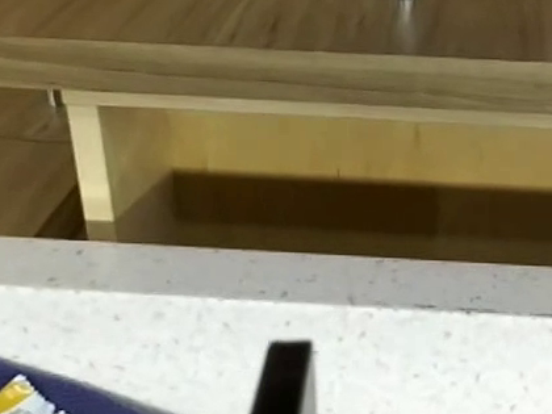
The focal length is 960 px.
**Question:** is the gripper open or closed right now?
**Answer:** can't tell from this view

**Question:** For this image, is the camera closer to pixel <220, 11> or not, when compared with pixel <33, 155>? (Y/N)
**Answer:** Y.

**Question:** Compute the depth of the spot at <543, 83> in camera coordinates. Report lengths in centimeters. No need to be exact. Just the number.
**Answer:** 34

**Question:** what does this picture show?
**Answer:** a white speckled counter in front of a wooden compartment, with a dark upright piece at the bottom and part of a blue item with a yellow and white thing on it in the lower left corner.

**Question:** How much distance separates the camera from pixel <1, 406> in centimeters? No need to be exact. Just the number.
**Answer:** 37

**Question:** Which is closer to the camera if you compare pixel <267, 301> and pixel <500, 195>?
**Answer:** pixel <267, 301>

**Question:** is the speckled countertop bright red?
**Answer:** no, it's white

